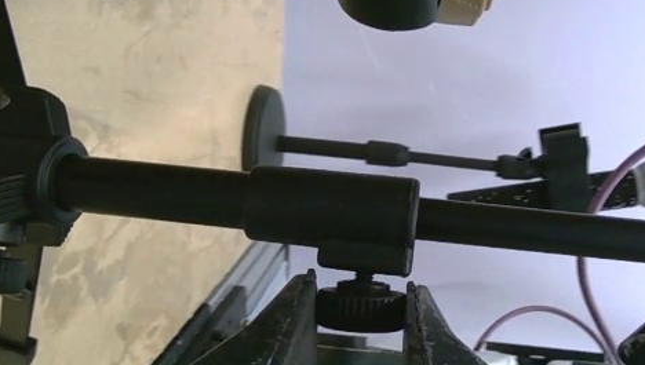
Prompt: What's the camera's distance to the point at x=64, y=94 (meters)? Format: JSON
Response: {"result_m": 0.276}

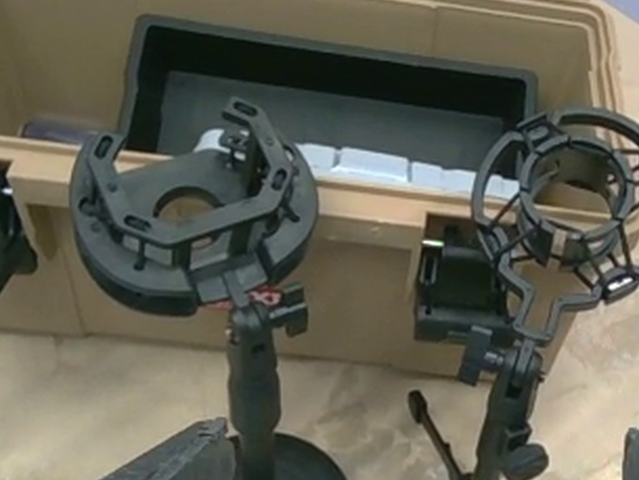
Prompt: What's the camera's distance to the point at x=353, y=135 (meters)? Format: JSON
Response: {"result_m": 0.667}

